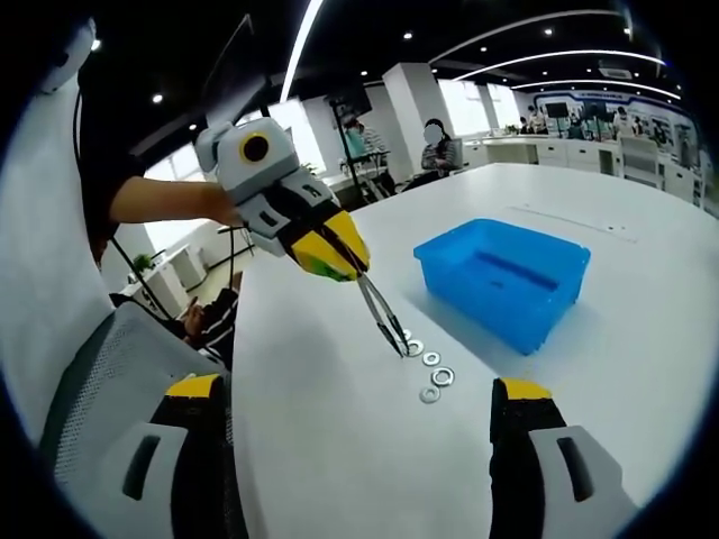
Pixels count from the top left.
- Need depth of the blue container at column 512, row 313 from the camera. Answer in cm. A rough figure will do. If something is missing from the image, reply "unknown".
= 15
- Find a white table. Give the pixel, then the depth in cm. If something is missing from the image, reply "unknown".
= column 315, row 450, 14 centimetres
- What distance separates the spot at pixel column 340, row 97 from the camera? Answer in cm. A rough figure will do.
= 157
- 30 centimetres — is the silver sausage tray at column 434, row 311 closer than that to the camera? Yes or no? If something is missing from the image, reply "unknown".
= unknown
